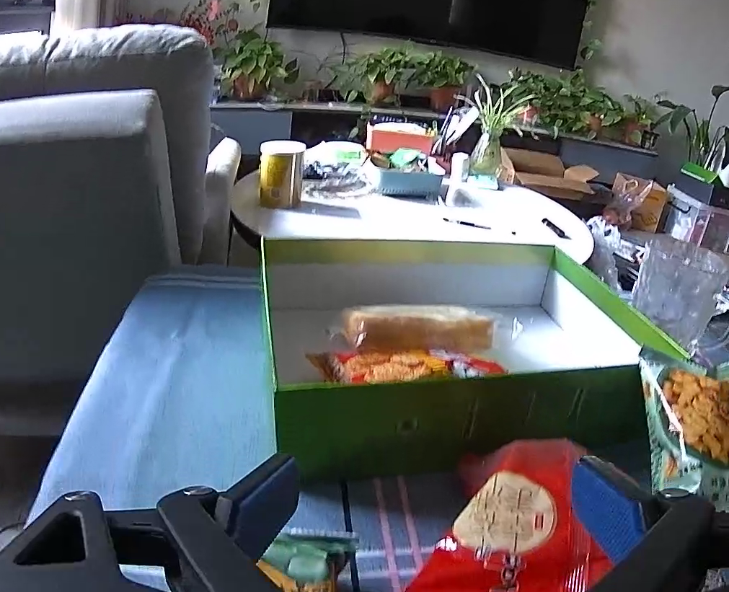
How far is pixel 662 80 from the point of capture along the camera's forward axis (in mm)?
2720

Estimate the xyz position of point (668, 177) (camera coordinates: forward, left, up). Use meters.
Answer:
(2.757, -1.749, 0.729)

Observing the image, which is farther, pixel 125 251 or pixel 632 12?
pixel 632 12

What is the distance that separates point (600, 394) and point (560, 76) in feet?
9.17

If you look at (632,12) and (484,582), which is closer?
(484,582)

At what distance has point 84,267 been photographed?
0.58m

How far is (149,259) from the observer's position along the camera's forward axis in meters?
0.60

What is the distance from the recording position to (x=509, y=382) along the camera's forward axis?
11.47 inches

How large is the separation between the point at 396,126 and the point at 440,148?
0.429ft

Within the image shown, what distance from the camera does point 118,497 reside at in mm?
267

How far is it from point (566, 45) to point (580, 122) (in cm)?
45.1

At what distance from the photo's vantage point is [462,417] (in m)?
0.30

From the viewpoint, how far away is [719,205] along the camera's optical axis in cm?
241.3

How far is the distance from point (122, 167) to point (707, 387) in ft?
1.71

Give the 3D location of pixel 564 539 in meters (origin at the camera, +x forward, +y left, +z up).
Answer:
(0.214, -0.089, -0.109)

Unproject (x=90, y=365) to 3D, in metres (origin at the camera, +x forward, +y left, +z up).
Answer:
(0.749, 0.423, -0.098)

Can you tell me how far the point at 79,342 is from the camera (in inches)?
27.50

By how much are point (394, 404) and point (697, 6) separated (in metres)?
3.52

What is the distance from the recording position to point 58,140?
0.44 meters

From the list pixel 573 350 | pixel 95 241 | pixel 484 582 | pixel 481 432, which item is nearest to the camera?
pixel 484 582

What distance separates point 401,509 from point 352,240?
0.24 meters

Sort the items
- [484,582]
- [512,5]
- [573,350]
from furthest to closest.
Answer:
[512,5] > [573,350] > [484,582]

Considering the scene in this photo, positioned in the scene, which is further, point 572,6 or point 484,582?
point 572,6
